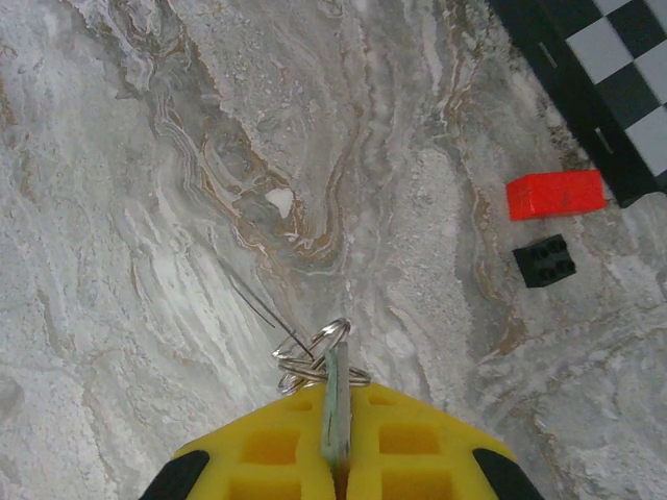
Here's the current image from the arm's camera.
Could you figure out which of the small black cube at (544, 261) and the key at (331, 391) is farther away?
the small black cube
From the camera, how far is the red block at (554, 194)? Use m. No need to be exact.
approx. 0.29m
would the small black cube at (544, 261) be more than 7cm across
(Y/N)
N
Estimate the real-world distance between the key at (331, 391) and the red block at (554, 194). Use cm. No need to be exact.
approx. 28cm
